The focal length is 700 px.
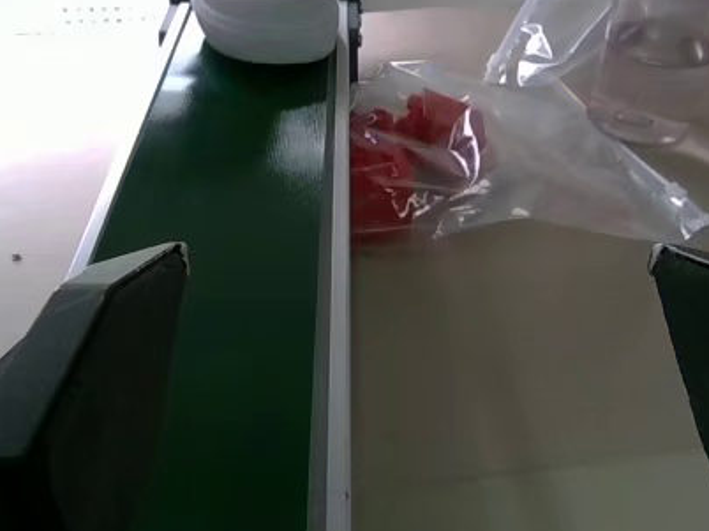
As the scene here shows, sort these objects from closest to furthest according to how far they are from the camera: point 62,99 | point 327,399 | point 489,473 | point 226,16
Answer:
point 327,399, point 489,473, point 226,16, point 62,99

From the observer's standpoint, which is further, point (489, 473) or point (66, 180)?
point (66, 180)

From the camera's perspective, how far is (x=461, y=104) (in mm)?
353

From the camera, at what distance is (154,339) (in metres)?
0.088

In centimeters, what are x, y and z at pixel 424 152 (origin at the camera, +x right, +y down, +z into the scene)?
(3.4, -5.5, 33.5)

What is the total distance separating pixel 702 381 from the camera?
0.088m

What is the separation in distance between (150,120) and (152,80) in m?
0.034

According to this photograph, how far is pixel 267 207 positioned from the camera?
0.786 feet

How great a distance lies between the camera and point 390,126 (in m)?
0.344

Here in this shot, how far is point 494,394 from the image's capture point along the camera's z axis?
0.863 ft

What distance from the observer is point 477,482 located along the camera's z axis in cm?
23.7

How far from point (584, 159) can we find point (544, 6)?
5.47 inches

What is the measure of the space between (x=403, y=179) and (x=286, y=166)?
0.263 feet

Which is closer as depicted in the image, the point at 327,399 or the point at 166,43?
the point at 327,399

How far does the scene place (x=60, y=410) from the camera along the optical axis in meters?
0.062

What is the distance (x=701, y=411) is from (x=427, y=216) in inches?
9.67

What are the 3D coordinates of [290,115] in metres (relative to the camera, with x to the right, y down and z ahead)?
(-0.027, -0.063, 0.287)
